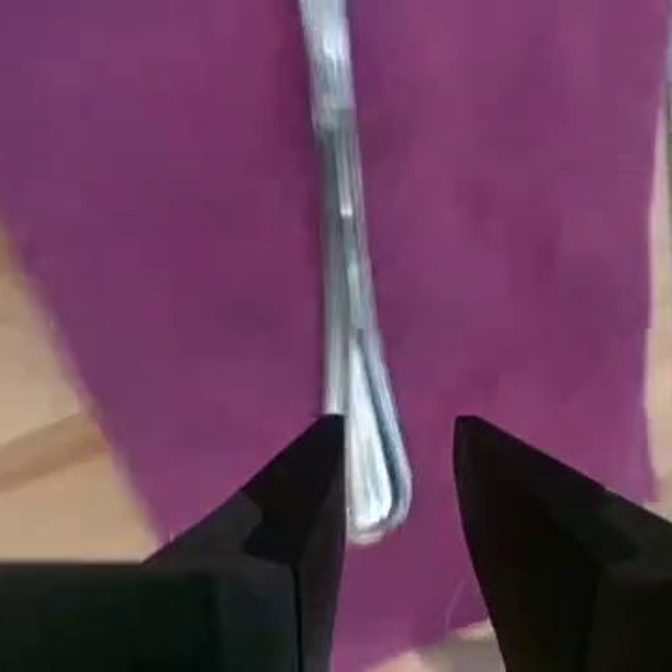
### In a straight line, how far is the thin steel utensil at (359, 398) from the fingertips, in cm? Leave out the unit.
2.9

